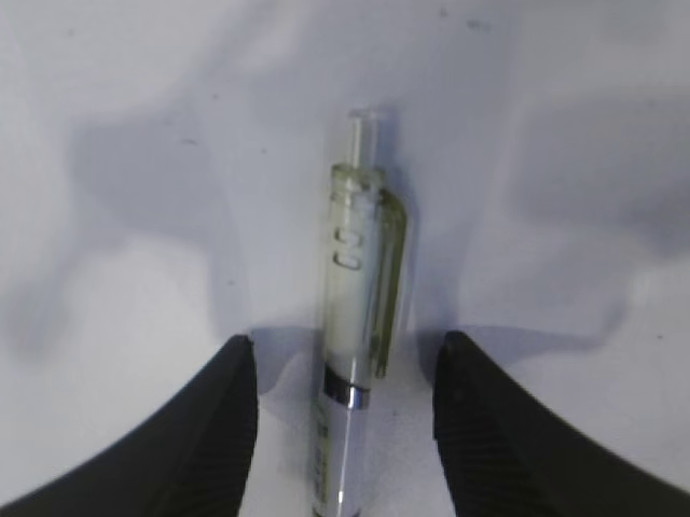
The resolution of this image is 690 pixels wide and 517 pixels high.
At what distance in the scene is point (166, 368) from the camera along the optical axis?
12.6 centimetres

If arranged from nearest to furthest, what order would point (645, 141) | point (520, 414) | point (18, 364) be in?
point (520, 414), point (645, 141), point (18, 364)

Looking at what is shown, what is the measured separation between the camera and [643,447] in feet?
0.420

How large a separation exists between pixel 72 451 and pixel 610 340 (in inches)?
5.24

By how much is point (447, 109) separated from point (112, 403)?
0.104m

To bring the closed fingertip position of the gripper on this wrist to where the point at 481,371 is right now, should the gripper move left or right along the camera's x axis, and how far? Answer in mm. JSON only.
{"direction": "right", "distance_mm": 26}

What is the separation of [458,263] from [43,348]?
0.323ft

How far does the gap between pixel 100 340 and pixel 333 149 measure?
7.1 centimetres

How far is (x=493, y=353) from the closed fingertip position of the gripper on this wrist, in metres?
0.035

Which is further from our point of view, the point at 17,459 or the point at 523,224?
the point at 17,459

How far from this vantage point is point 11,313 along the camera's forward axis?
0.123 m

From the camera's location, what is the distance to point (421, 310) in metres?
0.118

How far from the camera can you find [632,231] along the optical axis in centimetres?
11.1

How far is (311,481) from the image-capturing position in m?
0.134

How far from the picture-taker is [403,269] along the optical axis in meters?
0.116

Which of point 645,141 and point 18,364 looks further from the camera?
point 18,364

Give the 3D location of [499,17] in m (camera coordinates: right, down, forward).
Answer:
(0.028, -0.041, 0.099)

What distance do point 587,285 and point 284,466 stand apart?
0.277ft

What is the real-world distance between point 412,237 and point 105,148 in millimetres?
66

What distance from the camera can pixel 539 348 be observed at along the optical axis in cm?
12.0

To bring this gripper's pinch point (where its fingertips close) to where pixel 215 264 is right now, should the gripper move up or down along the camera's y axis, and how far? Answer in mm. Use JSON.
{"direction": "up", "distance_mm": 20}

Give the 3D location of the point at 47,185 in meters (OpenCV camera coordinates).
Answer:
(-0.063, -0.011, 0.112)

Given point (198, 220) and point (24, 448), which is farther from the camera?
point (24, 448)

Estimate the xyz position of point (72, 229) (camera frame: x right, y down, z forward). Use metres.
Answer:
(-0.059, -0.002, 0.115)

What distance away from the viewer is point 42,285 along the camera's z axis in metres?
0.120

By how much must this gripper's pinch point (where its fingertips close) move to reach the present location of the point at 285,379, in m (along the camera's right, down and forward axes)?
(-0.013, 0.008, 0.004)

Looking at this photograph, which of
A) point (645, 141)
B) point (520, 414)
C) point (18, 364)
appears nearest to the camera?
point (520, 414)
